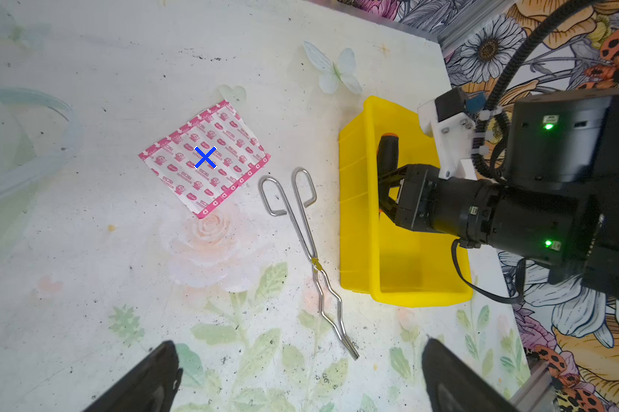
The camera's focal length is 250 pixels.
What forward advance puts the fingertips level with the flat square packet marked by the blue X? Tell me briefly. About 218 millimetres.
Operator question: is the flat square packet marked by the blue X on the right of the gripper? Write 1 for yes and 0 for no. 0
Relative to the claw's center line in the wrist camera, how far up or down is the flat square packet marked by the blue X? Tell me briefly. Shift 15 millimetres up to line up.
